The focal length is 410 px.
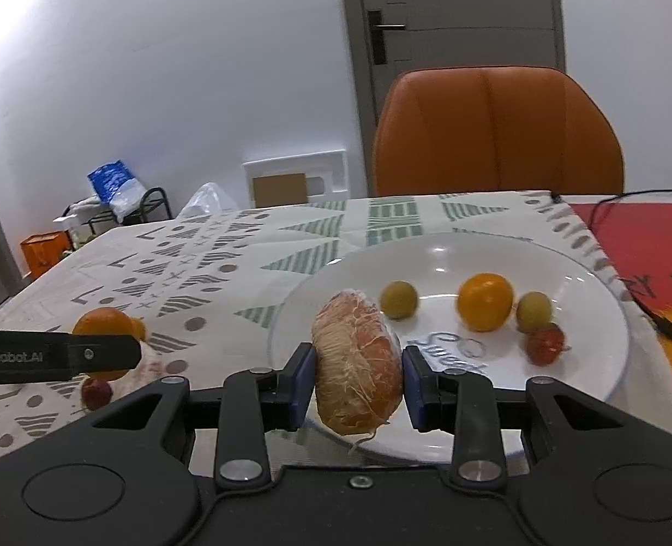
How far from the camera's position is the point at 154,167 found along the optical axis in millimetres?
1843

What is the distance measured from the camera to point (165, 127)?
1.74 meters

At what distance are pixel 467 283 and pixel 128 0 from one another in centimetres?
207.3

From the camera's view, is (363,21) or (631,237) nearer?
(631,237)

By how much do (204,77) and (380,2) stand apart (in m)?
0.83

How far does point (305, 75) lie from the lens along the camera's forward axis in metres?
1.54

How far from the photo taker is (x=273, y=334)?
9.18 inches

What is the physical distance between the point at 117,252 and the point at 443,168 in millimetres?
549

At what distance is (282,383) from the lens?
9.9 centimetres

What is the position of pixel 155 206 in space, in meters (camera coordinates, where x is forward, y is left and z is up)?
(1.827, 0.882, 0.314)

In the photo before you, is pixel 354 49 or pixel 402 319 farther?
pixel 354 49

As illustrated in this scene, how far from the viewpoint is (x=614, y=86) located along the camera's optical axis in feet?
3.27

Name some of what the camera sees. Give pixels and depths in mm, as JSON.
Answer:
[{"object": "small orange citrus", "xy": [485, 302], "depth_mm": 240}]

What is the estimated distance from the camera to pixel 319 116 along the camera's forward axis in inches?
63.88

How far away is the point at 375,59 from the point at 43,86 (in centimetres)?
186.2

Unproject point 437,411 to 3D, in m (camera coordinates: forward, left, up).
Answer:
(0.093, -0.024, -0.034)

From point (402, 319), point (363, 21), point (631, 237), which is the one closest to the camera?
point (402, 319)

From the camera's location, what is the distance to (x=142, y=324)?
30.3 cm
